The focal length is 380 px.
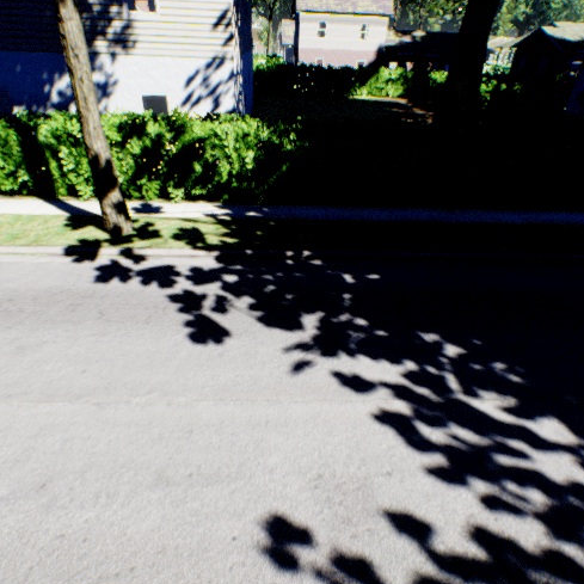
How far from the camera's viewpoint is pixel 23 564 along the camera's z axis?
334 cm

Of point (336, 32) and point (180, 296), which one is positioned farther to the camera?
point (336, 32)

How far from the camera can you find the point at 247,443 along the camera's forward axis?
4571mm

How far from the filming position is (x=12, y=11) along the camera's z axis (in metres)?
11.6

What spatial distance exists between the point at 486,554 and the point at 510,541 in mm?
324

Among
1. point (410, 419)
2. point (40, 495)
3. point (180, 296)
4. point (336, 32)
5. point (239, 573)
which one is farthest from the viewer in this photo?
point (336, 32)

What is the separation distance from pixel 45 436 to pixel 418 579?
14.6 ft

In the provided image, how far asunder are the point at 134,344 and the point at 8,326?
2.23 meters

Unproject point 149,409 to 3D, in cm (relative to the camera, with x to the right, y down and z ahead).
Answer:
(-190, 158, 496)

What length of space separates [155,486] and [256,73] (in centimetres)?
4017

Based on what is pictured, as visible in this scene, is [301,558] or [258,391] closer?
[301,558]

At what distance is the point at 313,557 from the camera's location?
11.5 feet

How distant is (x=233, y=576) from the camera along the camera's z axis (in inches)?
132

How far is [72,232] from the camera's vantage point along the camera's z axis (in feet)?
30.7

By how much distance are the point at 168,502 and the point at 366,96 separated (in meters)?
42.6

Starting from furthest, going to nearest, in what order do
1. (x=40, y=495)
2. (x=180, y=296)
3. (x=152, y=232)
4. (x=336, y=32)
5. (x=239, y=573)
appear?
(x=336, y=32)
(x=152, y=232)
(x=180, y=296)
(x=40, y=495)
(x=239, y=573)

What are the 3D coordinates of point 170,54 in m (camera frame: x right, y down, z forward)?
(-3.78, -7.27, 12.36)

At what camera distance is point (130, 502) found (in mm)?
3882

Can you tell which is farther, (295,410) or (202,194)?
(202,194)

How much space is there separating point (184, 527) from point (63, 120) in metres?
10.6

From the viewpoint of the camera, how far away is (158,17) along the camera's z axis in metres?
11.9

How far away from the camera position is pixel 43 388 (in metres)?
5.17

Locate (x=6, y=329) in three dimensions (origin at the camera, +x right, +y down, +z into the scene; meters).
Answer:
(-4.75, 0.64, 6.25)
